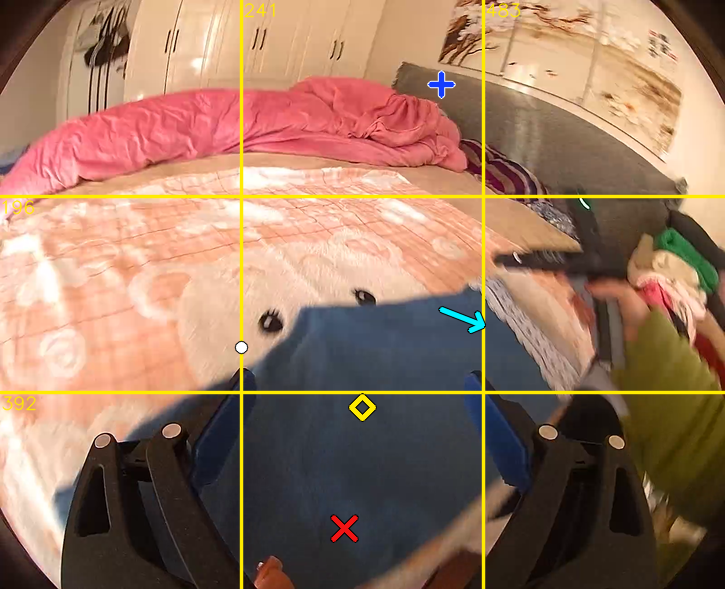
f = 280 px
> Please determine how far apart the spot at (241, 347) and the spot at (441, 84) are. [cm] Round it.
Approx. 210 centimetres
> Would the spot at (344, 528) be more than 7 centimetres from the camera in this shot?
Yep
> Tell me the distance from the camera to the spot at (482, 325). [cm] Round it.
Approx. 32 centimetres
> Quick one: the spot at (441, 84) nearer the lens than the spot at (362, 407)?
Nope
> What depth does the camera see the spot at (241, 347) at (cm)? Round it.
Approx. 23 centimetres
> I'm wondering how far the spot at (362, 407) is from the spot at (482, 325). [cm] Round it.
Approx. 19 centimetres
